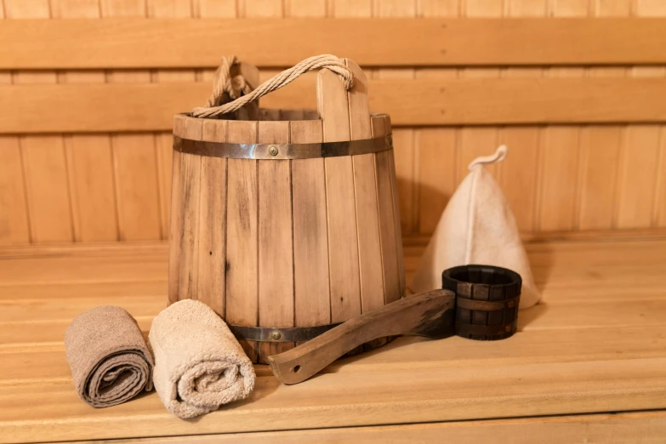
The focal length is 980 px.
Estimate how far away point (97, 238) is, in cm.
167.4
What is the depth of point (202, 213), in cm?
121.0
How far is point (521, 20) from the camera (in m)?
1.629
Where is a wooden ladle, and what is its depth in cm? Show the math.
Pixel: (365, 331)
Endpoints: (271, 370), (453, 300)
Span in the image = √((453 - 271)² + (370 - 300)²) = 195 px
True span ≈ 24.0 cm
Distance from the camera = focal length × true span / span in the image = 980 × 24.0 / 195 = 120.6 cm
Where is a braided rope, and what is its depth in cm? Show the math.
Pixel: (267, 85)
Endpoints: (192, 111), (344, 63)
Span in the image = √((344 - 192)² + (111 - 63)²) = 159 px
True span ≈ 19.3 cm
Distance from the camera = focal length × true span / span in the image = 980 × 19.3 / 159 = 119.0 cm
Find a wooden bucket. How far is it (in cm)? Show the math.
Pixel: (286, 215)
Endpoints: (250, 358), (347, 59)
Span in the image = √((347 - 250)² + (358 - 59)²) = 314 px
True span ≈ 38.3 cm
Distance from the camera = focal length × true span / span in the image = 980 × 38.3 / 314 = 119.5 cm
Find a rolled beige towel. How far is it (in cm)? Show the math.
Pixel: (197, 360)
Endpoints: (171, 305), (219, 407)
Span in the image = √((219 - 171)² + (407 - 305)²) = 113 px
True span ≈ 12.7 cm
Distance from the camera = focal length × true span / span in the image = 980 × 12.7 / 113 = 110.1 cm
